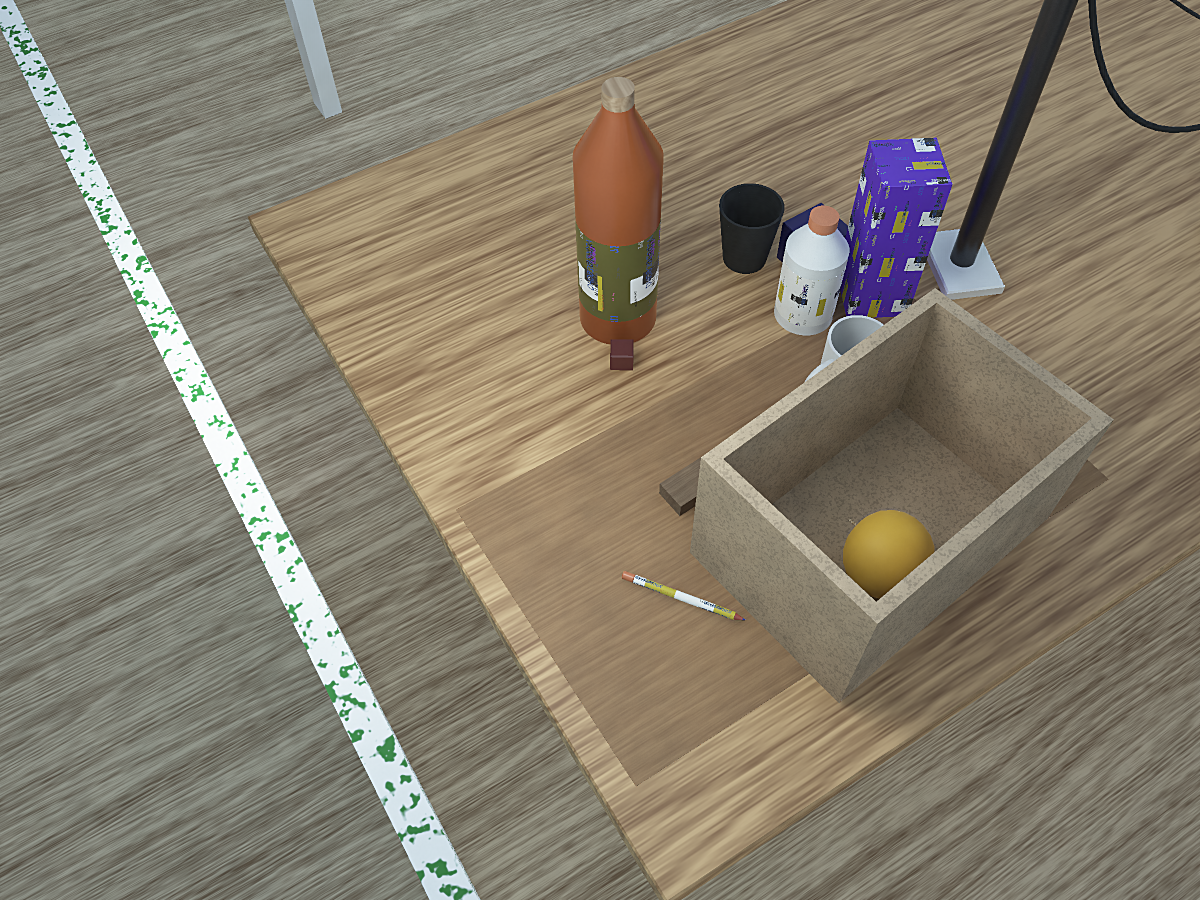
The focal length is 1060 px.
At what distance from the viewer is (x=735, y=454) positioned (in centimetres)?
91.1

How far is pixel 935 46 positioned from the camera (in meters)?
1.48

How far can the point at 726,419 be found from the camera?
1130mm

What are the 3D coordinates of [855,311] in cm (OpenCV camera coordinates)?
(28.9, -15.6, 119.5)

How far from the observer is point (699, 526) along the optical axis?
98.5 cm

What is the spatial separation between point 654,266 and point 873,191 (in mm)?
235

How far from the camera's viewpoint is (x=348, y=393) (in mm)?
1981

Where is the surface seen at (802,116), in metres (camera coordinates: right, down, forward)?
(0.269, -0.442, 1.404)

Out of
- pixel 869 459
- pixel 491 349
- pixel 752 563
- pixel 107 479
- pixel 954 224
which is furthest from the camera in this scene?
pixel 107 479

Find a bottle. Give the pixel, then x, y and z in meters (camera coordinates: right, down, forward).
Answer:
(812, 274), at (0.223, -0.185, 1.113)

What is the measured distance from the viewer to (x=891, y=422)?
112.1 cm

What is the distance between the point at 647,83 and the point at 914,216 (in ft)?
1.71

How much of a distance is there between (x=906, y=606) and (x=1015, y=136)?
526 millimetres

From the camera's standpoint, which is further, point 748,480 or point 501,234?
point 501,234

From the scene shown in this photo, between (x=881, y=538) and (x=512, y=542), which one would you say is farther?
(x=512, y=542)

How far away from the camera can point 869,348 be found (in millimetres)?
964

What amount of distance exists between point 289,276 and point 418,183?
21.0cm

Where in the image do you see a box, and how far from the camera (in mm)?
(893, 224), 1085 mm

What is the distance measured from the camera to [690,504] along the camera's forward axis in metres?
1.06
